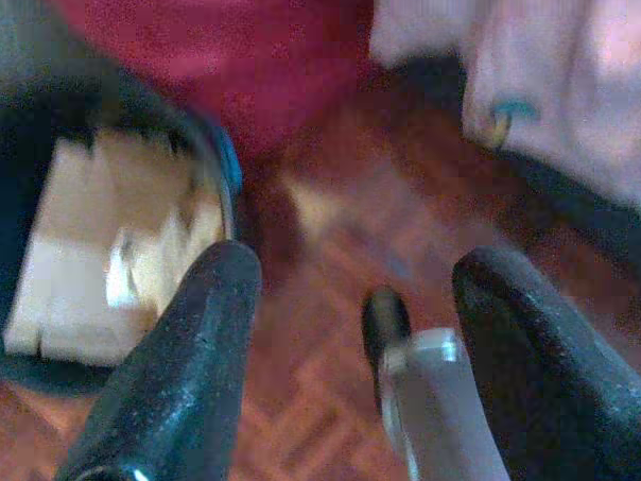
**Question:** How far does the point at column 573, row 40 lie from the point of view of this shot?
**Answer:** 27cm

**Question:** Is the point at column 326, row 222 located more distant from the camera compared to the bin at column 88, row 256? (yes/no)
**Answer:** yes

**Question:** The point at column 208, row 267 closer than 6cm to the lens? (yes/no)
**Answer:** no

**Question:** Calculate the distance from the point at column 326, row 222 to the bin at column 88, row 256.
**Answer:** 32cm

